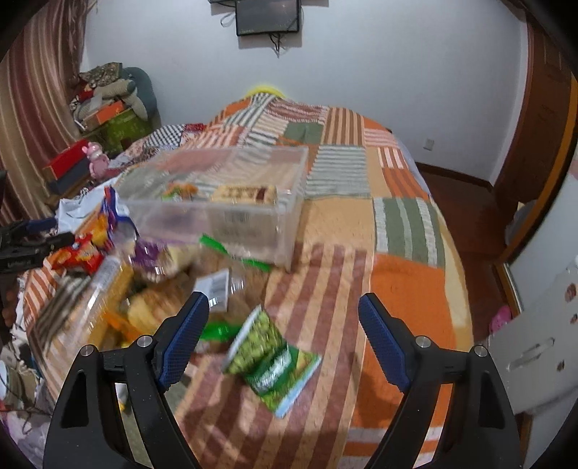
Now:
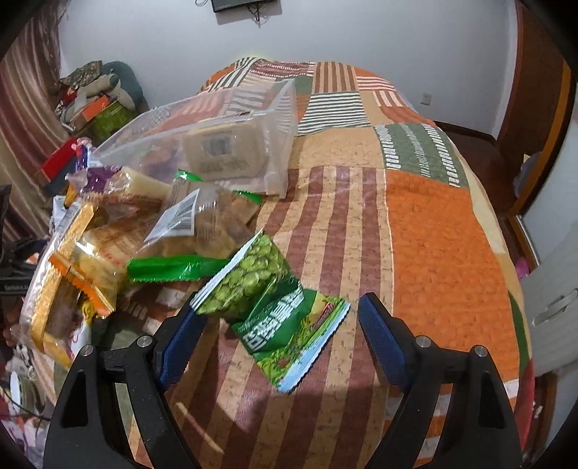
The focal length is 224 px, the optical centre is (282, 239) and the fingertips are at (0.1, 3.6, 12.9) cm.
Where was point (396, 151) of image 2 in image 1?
[387, 233]
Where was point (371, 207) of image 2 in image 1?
[357, 287]
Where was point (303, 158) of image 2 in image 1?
[307, 232]
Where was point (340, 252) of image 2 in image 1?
[328, 324]
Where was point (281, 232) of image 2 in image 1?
[285, 302]
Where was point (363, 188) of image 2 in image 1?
[353, 267]
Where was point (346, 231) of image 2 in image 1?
[335, 307]
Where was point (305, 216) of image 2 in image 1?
[304, 290]
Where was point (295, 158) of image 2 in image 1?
[301, 231]
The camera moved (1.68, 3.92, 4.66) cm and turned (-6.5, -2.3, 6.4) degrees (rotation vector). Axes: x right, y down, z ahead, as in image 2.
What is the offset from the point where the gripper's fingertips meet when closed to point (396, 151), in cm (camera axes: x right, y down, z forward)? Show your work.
In image 1: (387, 233)
Lens distortion: too large to triangulate
Estimated depth ≈ 19.2 cm
Right of the camera ≈ 11.5 cm
Down from the camera ≈ -8.9 cm
From the fingertips = (right, down, depth) − fingertips = (11.5, -8.9, 19.2) − (0.1, 3.6, 12.9) = (11.4, -12.5, 6.3) cm
If I closed now, would that point be between the fingertips? no
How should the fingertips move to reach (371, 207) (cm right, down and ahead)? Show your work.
In image 1: (357, 287)
Lens distortion: too large to triangulate
Estimated depth ≈ 16.7 cm
Right of the camera ≈ 7.1 cm
Down from the camera ≈ -2.6 cm
From the fingertips = (right, down, depth) − fingertips = (7.1, -2.6, 16.7) − (0.1, 3.6, 12.9) = (7.0, -6.2, 3.8) cm
If I closed now, would that point be between the fingertips? no
